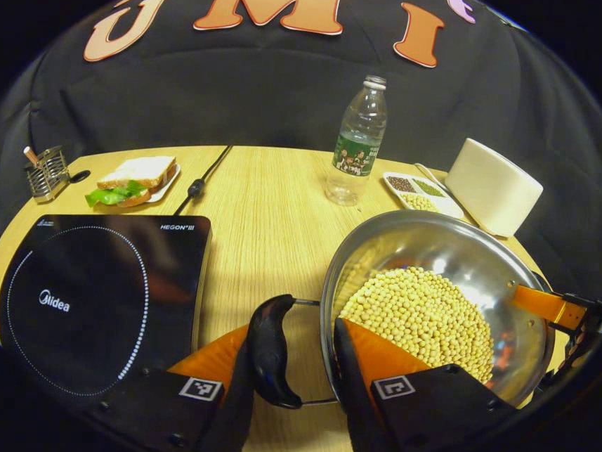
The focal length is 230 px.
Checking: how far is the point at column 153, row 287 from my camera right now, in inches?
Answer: It's roughly 5.5 inches from the lens.
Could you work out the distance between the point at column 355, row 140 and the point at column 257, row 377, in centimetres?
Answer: About 32.0 centimetres, straight-line.
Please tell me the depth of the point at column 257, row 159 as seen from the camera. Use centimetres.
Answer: Somewhere near 47.4 centimetres.
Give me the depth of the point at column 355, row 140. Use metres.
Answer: Roughly 0.292 metres from the viewpoint.
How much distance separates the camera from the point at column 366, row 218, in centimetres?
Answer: The depth is 35.9 centimetres.
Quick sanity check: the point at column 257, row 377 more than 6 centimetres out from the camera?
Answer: yes
